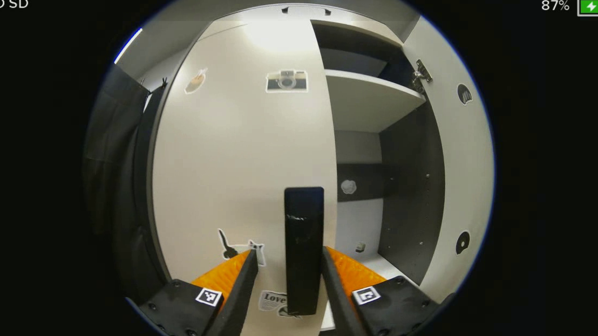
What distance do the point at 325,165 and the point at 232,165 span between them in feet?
0.293

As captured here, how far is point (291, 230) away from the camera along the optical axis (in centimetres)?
13.3

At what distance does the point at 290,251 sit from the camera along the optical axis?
0.128 m

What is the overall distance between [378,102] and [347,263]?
0.307 meters

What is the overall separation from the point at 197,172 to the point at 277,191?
0.306ft

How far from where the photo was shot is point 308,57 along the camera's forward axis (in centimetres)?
18.8

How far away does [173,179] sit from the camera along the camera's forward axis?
6.56 inches

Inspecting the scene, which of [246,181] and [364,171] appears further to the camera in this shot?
[364,171]

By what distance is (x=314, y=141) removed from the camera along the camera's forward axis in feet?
0.521

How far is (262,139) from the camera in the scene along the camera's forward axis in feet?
0.533

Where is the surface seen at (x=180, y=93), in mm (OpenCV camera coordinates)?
(-169, -128, 184)

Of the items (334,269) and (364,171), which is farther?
(364,171)

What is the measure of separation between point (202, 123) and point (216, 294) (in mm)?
194

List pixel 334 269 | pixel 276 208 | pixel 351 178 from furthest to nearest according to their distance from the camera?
1. pixel 351 178
2. pixel 276 208
3. pixel 334 269

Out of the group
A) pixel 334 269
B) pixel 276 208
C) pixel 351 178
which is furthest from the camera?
pixel 351 178

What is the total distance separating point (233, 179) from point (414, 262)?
1.434 ft

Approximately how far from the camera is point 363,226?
1.464ft

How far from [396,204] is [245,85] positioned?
0.454 metres

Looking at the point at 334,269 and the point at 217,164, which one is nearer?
the point at 334,269

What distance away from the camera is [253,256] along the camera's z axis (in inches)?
4.92

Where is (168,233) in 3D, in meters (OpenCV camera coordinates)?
(-0.168, 0.095, 0.160)

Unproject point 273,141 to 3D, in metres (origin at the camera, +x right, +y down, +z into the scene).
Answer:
(-0.024, -0.029, 0.161)

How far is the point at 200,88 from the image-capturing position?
0.186 meters
